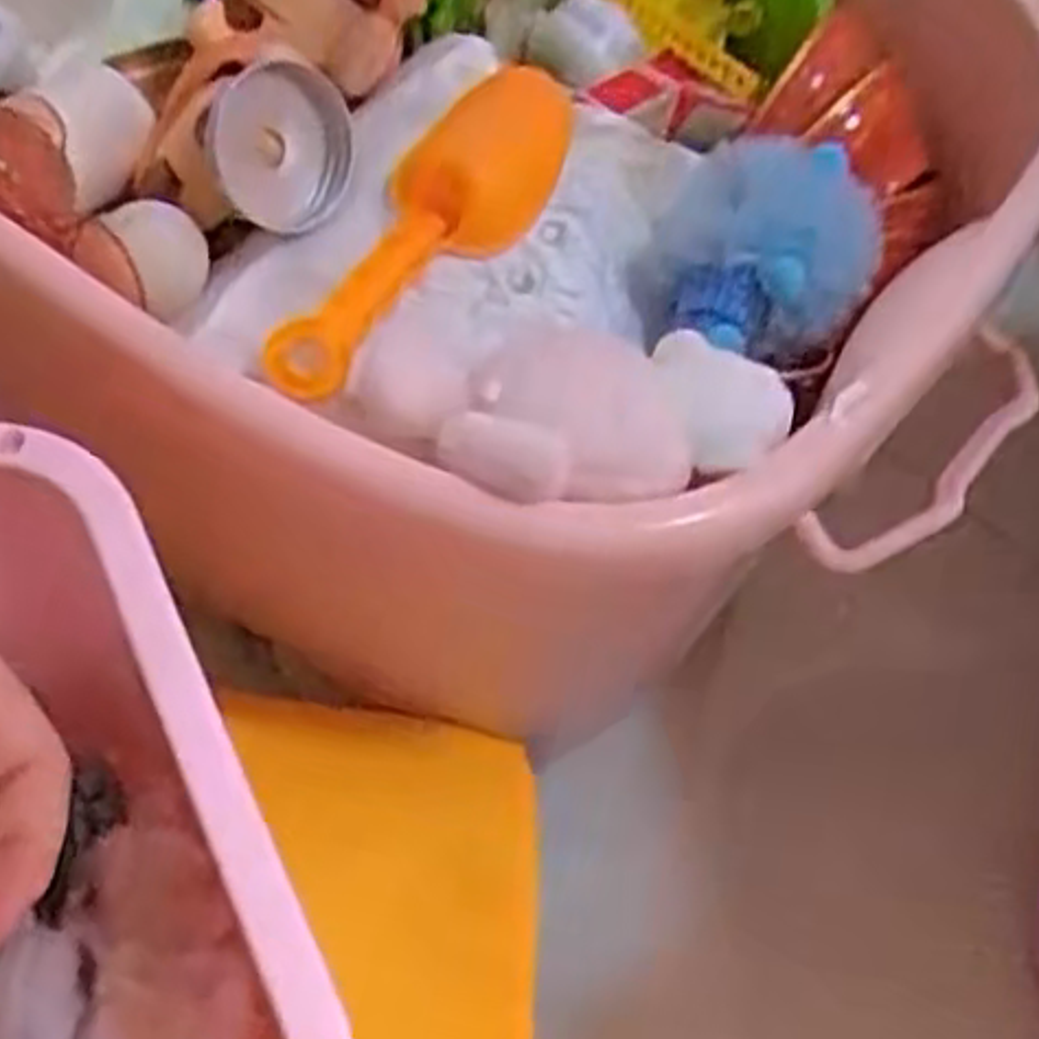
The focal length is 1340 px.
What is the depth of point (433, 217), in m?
0.418
